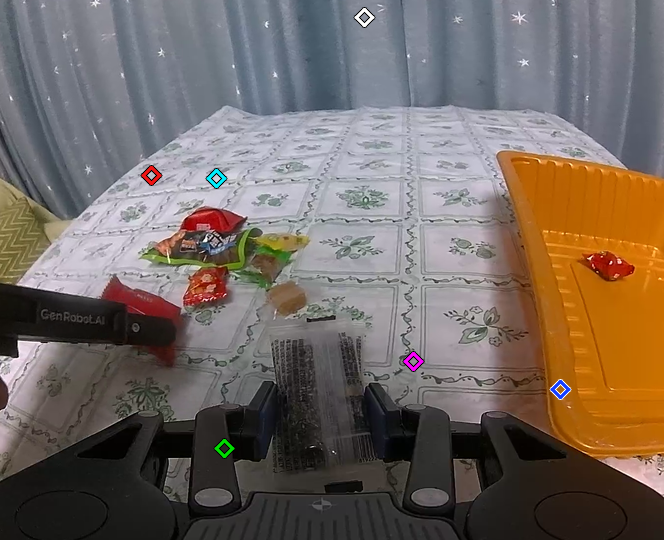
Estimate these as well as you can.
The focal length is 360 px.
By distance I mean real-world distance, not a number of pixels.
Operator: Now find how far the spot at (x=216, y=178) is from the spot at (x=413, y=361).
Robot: 36.9 centimetres or so.
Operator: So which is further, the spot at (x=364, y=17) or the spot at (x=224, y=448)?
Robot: It would be the spot at (x=364, y=17).
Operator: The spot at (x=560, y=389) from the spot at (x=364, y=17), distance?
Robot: Somewhere around 75.4 centimetres.
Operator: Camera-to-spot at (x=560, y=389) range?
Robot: I'd estimate 10.6 centimetres.
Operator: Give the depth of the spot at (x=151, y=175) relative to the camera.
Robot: It's 53.9 centimetres away.
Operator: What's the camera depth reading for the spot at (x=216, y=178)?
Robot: Estimated at 46.2 centimetres.
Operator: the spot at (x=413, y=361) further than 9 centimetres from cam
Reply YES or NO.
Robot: YES
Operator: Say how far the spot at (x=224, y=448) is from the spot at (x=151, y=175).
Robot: Best guess: 57.5 centimetres.
